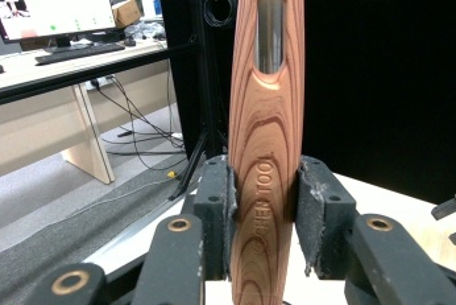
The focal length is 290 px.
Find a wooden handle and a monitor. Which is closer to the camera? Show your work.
Wooden handle: pixel (266, 94), depth ≈ 8.6 cm
Monitor: pixel (29, 19), depth ≈ 120.7 cm
Comparison: 8.6 < 120.7
Answer: wooden handle
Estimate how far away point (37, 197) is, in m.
1.398
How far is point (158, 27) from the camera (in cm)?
156.6
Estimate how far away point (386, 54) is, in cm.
78.3
